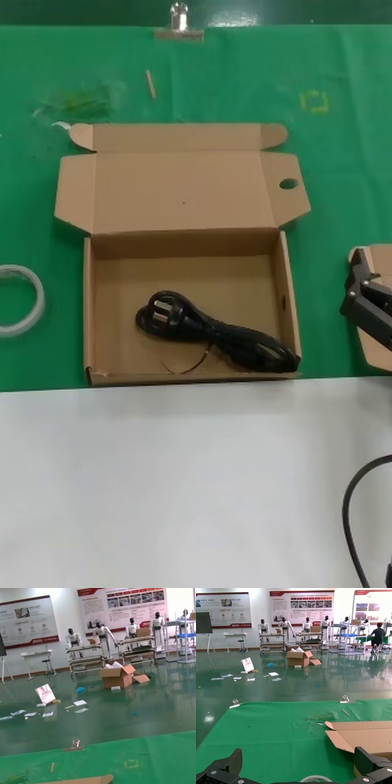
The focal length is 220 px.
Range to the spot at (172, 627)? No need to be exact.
6.8 m.
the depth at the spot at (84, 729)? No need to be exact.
3.0 m.
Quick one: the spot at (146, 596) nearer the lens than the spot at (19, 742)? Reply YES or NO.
NO.
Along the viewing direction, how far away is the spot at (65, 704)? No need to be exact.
4.2 m.
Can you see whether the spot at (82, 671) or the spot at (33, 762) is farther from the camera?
The spot at (82, 671).
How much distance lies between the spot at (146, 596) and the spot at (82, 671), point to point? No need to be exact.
3.0 m.
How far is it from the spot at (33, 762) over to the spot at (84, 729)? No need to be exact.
2.3 m.
